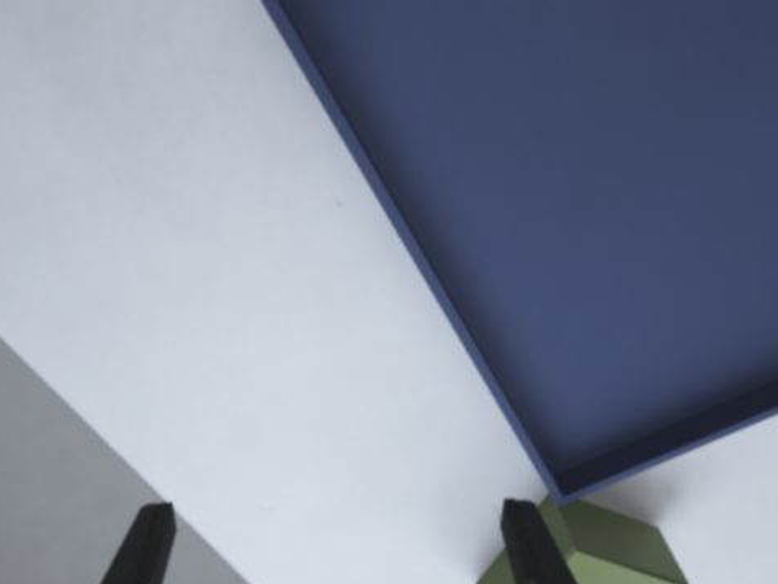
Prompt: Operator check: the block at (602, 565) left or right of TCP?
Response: right

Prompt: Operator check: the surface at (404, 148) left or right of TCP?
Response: right

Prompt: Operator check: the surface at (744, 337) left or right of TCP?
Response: right

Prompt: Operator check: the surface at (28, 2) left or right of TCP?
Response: left

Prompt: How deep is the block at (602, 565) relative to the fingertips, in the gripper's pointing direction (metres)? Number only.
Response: 0.030

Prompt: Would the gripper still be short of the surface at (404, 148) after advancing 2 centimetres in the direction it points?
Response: Yes

